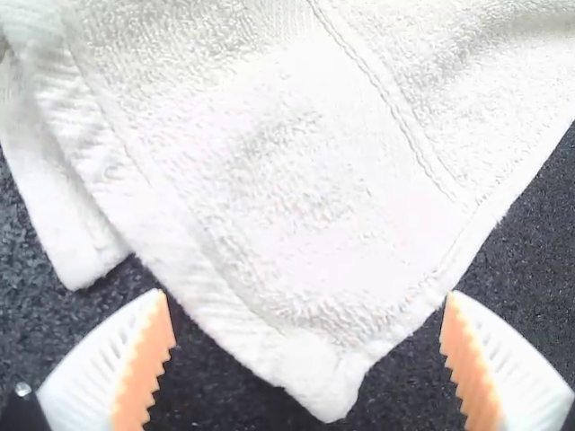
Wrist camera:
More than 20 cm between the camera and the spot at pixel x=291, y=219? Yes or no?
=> no
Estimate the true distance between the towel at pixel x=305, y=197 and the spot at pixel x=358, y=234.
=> 1.9 cm
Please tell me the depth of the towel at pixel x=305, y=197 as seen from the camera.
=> 13.3 cm
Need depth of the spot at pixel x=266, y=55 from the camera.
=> 13.3 cm
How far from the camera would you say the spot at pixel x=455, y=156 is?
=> 15.7 cm
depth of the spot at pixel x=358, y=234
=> 13.9 cm
